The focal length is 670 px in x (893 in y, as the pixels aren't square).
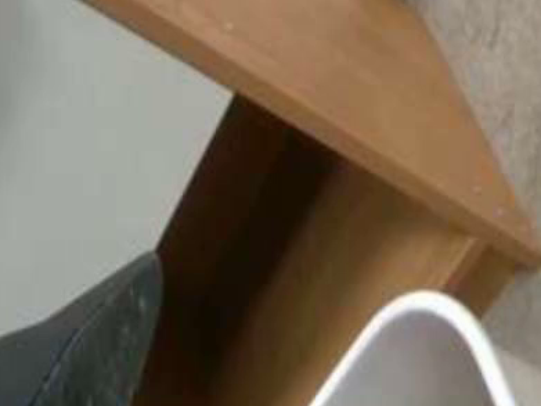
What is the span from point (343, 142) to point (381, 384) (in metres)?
0.183

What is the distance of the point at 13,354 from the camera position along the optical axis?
0.099 m

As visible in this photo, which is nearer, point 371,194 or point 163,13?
point 163,13

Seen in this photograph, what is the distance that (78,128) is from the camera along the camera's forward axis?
0.400 metres

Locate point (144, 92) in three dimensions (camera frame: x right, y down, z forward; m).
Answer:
(-0.068, -0.047, 0.397)

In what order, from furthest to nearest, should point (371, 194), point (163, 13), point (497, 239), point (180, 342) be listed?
1. point (180, 342)
2. point (371, 194)
3. point (497, 239)
4. point (163, 13)

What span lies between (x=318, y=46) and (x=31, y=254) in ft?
0.706

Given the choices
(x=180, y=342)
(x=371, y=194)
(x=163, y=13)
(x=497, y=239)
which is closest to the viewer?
(x=163, y=13)

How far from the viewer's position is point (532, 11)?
0.615m

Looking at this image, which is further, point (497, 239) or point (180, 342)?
point (180, 342)

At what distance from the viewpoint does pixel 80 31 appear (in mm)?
372

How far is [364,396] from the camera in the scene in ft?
0.911

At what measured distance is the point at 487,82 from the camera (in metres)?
0.642

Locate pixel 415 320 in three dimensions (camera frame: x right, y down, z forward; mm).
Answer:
(53, 32, 244)

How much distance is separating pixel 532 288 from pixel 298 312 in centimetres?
24.7

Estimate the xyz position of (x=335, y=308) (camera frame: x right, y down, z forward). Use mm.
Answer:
(64, 74, 643)

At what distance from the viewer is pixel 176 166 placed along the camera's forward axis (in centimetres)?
42.6

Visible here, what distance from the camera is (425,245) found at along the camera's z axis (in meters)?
0.555

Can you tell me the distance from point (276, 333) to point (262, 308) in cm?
4.4

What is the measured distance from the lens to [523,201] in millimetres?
566

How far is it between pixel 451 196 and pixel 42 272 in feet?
0.887

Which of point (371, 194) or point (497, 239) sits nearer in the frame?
point (497, 239)

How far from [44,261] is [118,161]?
0.227 feet
